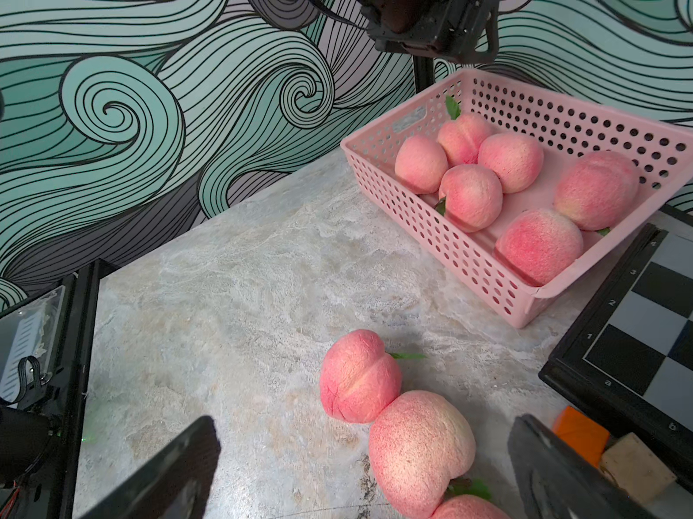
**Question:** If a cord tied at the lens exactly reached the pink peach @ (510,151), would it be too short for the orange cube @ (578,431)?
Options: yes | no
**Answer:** no

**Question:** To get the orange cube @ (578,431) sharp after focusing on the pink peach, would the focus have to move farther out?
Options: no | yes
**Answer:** no

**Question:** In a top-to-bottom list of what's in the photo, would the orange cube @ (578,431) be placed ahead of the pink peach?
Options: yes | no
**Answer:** no

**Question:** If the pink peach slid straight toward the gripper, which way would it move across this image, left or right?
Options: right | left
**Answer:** left

